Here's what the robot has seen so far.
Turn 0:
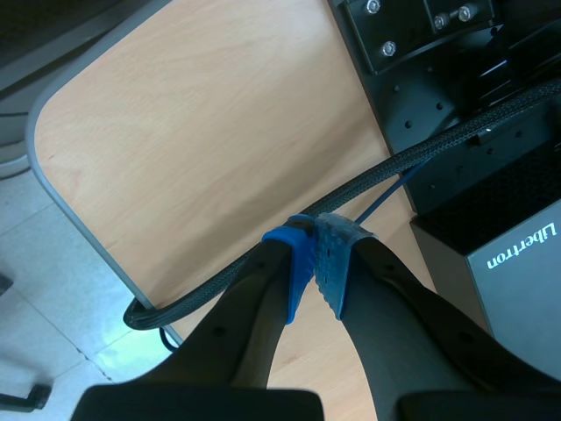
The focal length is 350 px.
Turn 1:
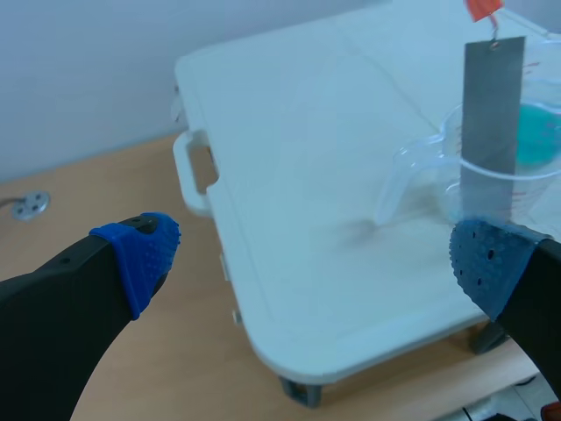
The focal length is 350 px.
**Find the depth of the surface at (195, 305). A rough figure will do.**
About 540 mm from the camera.

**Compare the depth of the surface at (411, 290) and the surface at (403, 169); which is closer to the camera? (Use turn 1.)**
That's the surface at (411, 290).

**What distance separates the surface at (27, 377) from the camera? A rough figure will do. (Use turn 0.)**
Roughly 1035 mm from the viewpoint.

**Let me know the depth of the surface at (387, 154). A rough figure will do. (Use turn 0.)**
It's 288 mm away.

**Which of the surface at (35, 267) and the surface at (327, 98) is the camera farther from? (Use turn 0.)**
My answer is the surface at (35, 267).

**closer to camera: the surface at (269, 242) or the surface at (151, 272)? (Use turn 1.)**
Going with the surface at (151, 272).

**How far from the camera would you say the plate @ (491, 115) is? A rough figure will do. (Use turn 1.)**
About 282 mm from the camera.

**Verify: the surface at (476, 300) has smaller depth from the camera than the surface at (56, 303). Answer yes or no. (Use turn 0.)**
yes

